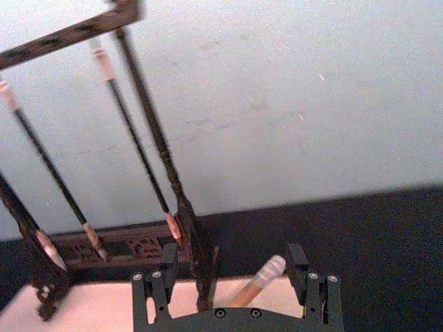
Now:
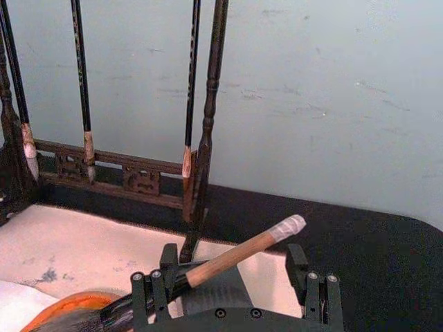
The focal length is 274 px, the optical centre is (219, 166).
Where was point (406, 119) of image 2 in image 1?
[388, 92]
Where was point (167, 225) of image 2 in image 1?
[186, 274]
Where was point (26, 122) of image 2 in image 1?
[37, 228]
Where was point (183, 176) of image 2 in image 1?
[175, 237]
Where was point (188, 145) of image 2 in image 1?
[167, 211]
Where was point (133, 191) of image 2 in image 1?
[143, 257]
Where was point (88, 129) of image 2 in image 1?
[84, 221]
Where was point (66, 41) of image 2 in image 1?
[54, 134]
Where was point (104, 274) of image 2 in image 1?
out of view
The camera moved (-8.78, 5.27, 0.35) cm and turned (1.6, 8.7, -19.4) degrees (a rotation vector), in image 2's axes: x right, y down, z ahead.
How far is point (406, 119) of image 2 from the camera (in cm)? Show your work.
In image 1: (388, 92)
Lens distortion: small
With the camera's turn undone = (388, 92) rotated by (-1.6, -8.7, 19.4) degrees = (347, 154)
Parallax in x = 347 - 406 = -59 px
Pixels from centre = 347 - 219 = 128 px
Depth = (focal length * move right - pixels from centre * move ahead) / parallax = (274 * (-8.78) - 128 * 0.35) / (-59) = (-2405.72 - 44.8) / (-59) = -2450.52 / (-59) = 41.5 cm
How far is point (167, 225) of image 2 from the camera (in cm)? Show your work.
In image 1: (186, 274)
Lens distortion: small
With the camera's turn undone = (186, 274) rotated by (-1.6, -8.7, 19.4) degrees = (105, 262)
Parallax in x = 105 - 167 = -62 px
Pixels from centre = 105 - 219 = -114 px
Depth = (focal length * move right - pixels from centre * move ahead) / parallax = (274 * (-8.78) - (-114) * 0.35) / (-62) = (-2405.72 - (-39.9)) / (-62) = -2365.82 / (-62) = 38.2 cm
